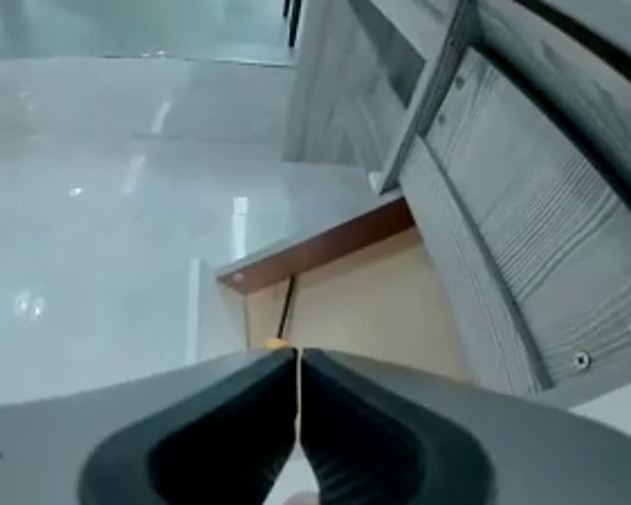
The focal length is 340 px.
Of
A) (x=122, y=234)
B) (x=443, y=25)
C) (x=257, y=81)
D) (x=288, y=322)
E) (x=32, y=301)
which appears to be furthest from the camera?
(x=257, y=81)

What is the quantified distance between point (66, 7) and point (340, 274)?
164.0cm

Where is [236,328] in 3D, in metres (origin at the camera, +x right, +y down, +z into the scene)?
(-0.084, 0.084, 0.361)

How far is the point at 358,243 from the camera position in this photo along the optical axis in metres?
0.347

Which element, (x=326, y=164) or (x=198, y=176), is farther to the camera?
(x=326, y=164)

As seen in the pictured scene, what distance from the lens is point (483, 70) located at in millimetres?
178

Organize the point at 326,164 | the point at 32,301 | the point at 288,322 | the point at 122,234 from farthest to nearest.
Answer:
1. the point at 326,164
2. the point at 122,234
3. the point at 32,301
4. the point at 288,322

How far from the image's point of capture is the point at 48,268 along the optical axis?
70.0cm

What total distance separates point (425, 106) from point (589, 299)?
173 millimetres

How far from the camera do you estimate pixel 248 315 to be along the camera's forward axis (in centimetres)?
38.7

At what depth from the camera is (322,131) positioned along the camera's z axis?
3.158 feet

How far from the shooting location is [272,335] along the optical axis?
36.0 centimetres

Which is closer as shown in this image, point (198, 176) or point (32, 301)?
point (32, 301)

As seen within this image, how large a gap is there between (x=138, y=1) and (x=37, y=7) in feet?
1.633

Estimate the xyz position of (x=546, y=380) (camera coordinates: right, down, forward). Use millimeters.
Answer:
(115, 68, 151)

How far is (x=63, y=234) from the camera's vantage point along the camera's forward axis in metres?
0.757

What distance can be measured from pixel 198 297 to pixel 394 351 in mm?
187

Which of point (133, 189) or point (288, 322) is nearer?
point (288, 322)

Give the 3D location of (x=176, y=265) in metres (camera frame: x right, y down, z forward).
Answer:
(-0.333, 0.039, 0.780)

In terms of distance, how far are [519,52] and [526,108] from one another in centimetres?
3.4

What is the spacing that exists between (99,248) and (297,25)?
2.912 ft

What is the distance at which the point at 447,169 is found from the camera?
22.8cm

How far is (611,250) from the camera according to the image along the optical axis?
11.5cm
